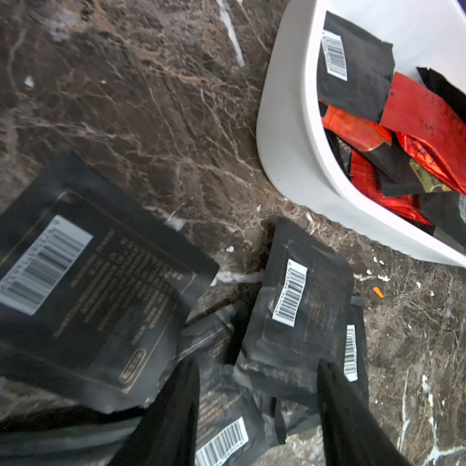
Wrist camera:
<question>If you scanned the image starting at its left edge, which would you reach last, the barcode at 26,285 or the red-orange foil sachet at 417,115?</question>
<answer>The red-orange foil sachet.</answer>
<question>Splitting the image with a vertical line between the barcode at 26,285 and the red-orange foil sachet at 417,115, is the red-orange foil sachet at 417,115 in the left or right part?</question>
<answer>Right.</answer>
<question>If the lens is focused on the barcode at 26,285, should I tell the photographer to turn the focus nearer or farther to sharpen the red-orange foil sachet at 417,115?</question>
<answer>Farther.</answer>
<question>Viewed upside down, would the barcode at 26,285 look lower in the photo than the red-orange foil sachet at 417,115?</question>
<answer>No.</answer>
